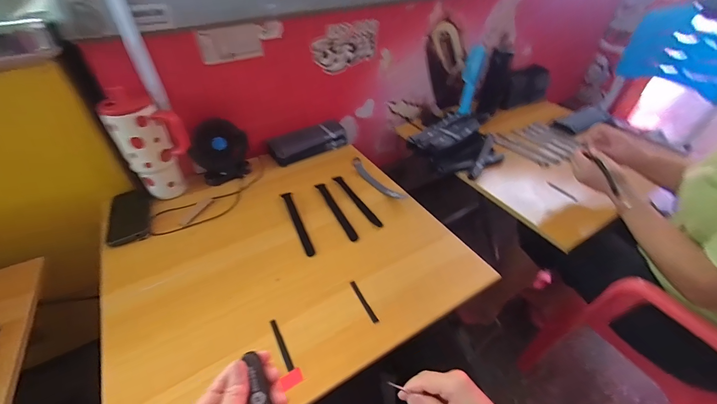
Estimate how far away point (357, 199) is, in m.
0.682
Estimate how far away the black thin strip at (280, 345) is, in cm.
45.6
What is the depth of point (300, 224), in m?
0.630
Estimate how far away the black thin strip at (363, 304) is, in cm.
50.3
